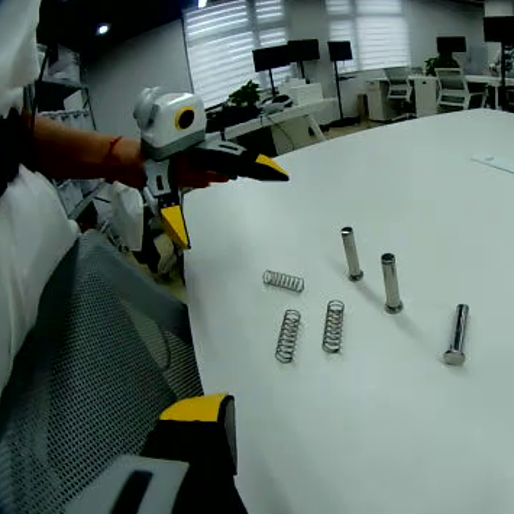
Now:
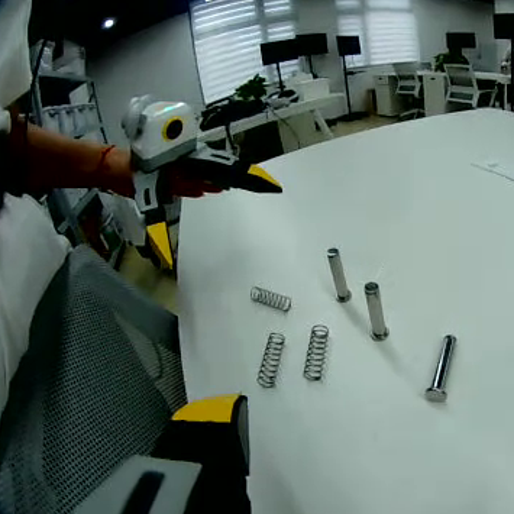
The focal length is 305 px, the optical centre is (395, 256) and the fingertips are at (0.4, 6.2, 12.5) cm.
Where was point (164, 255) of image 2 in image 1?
[178, 236]
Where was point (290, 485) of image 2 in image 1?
[311, 459]
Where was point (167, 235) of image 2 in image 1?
[181, 217]
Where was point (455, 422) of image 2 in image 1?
[474, 385]
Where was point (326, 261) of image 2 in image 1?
[340, 239]
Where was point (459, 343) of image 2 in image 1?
[471, 312]
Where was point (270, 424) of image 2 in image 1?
[289, 399]
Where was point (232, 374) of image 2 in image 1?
[248, 352]
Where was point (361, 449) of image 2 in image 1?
[383, 416]
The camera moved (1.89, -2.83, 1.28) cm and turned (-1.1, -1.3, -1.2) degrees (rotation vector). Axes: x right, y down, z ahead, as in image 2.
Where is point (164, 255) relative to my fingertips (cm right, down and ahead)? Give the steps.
Same point in image 1: (178, 236)
Lens distortion: too large to triangulate
Depth ≈ 22.9 cm
Right of the camera ≈ -21.9 cm
Down from the camera ≈ -0.1 cm
Offset = (right, down, depth) - fingertips = (-21.9, -0.1, 22.9) - (0.4, 6.2, 12.5) = (-22.3, -6.3, 10.4) cm
Would the fingertips close on that exact spot? no
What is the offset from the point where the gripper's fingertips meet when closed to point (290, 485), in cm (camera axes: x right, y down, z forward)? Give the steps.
Same point in image 1: (311, 459)
Lens distortion: too large to triangulate
Depth ≈ 16.1 cm
Right of the camera ≈ -7.4 cm
Down from the camera ≈ 16.2 cm
Offset = (right, down, depth) - fingertips = (-7.4, 16.2, 16.1) - (0.4, 6.2, 12.5) = (-7.8, 10.0, 3.6) cm
Would the fingertips close on that exact spot? no
